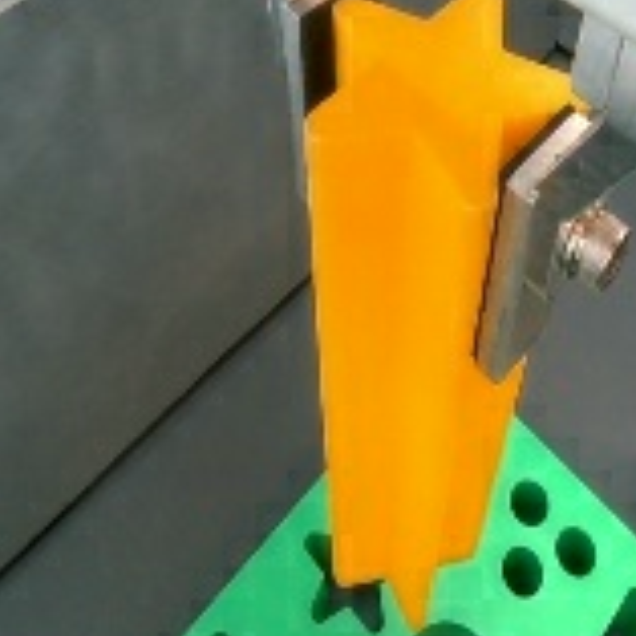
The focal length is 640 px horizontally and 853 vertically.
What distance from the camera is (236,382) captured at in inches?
18.06

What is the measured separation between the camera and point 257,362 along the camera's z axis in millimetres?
466

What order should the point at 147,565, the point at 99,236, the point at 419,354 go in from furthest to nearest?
the point at 99,236
the point at 147,565
the point at 419,354

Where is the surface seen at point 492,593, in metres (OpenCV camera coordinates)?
(0.092, 0.109, 0.321)

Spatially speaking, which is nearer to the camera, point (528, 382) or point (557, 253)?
point (557, 253)

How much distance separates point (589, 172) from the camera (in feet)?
0.342

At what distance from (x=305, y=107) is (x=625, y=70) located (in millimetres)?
63

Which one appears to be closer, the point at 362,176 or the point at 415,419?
the point at 362,176

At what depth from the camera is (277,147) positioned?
479mm

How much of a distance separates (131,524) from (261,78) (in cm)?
24.9

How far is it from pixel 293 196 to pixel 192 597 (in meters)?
0.228

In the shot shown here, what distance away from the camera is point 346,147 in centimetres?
11.5

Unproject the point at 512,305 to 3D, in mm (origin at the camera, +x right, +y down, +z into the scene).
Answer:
(37, -2, 117)

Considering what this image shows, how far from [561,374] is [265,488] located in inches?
8.51

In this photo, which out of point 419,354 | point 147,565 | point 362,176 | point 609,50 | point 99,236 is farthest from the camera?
point 99,236

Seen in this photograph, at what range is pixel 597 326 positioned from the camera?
1.506 ft

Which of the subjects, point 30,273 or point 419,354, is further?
point 30,273

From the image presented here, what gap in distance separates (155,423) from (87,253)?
0.096 m

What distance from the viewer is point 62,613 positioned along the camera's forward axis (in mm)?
389

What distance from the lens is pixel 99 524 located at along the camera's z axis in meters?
0.415

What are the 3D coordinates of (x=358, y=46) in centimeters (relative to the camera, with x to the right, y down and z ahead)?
(0.8, -3.9, 12.6)

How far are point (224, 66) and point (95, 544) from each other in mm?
257

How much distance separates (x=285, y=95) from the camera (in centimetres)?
48.1
